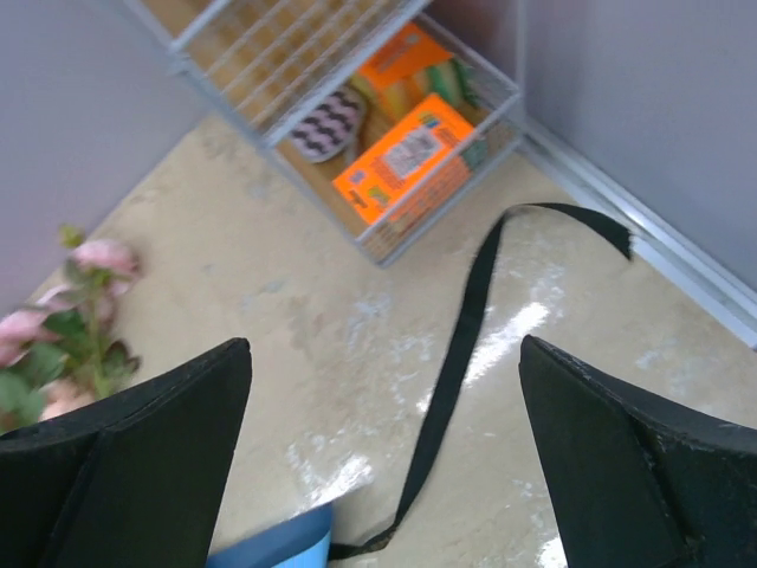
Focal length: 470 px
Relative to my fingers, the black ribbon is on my right.
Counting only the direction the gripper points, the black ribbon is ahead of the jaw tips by 18.0cm.
